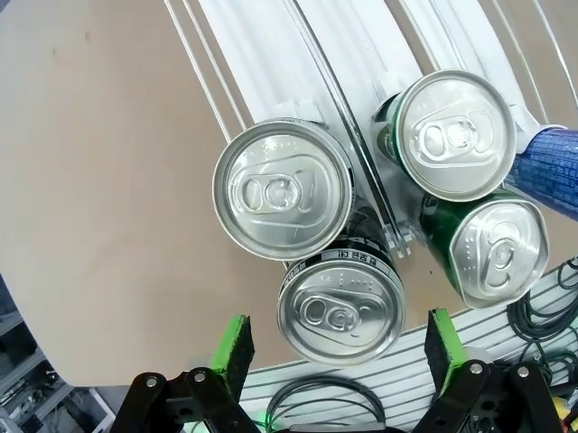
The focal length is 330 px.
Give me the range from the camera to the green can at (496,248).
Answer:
0.118 m
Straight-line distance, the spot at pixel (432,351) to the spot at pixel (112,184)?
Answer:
0.315 m
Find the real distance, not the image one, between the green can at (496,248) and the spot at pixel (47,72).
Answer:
0.446 m
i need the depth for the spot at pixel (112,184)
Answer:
0.302 m
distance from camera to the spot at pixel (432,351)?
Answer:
0.120 m
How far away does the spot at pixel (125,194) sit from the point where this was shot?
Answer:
0.302 m
